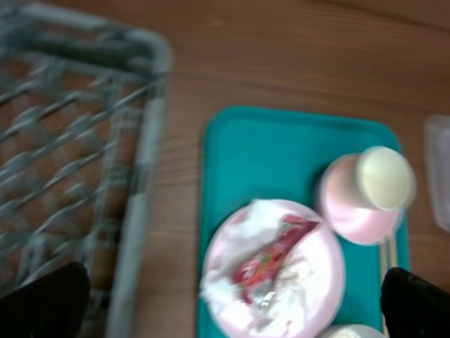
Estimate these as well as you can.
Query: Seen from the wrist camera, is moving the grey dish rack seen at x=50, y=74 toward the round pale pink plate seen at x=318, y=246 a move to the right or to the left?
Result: right
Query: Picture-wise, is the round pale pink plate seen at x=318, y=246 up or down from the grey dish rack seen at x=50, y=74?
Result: down
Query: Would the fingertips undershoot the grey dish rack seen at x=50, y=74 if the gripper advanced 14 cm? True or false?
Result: true
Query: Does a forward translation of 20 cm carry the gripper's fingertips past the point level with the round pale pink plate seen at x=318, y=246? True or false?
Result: false
